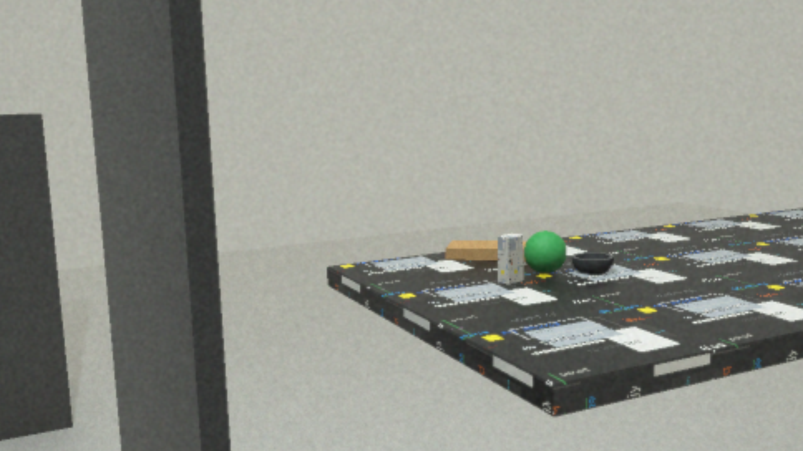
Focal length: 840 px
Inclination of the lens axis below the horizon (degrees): 9
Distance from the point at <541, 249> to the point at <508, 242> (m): 0.062
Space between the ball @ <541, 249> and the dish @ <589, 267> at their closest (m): 0.008
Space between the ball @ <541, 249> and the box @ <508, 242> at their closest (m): 0.027
